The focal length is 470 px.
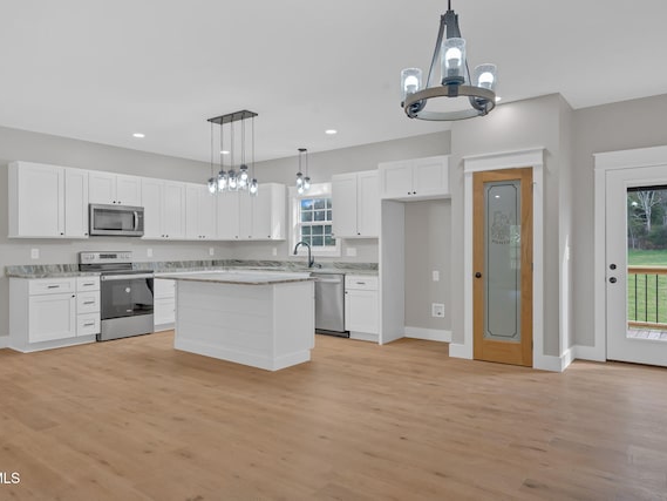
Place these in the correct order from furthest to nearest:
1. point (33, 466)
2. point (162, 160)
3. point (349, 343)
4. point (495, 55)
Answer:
point (162, 160) → point (349, 343) → point (495, 55) → point (33, 466)

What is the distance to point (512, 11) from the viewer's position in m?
2.93

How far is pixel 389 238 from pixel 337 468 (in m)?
3.79

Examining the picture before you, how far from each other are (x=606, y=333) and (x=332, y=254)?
3653 mm

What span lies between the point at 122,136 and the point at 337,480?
17.5 feet

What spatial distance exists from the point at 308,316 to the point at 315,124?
7.53 ft

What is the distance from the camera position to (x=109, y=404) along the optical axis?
11.7 feet

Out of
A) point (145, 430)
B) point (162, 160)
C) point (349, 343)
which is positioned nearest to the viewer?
point (145, 430)

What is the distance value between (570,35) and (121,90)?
3780 mm

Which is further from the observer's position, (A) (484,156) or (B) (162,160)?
(B) (162,160)

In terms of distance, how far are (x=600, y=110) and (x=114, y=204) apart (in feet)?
19.5

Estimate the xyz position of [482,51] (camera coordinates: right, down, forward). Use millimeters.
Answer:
(1125, -1506, 3533)

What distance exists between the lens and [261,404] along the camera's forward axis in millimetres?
3548

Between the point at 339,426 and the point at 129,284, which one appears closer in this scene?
the point at 339,426

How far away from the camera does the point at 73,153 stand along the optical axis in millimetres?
6179

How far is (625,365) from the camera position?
4675 mm

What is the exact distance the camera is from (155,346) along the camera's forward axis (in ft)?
18.6

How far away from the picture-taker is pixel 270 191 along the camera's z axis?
7.34 meters

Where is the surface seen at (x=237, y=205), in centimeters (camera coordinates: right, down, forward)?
(-159, -74, 772)

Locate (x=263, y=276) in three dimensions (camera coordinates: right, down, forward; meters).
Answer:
(-0.78, 0.29, 5.21)

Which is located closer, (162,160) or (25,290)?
(25,290)

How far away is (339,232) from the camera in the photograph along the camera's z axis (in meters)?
6.52

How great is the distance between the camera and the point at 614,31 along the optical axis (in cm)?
319
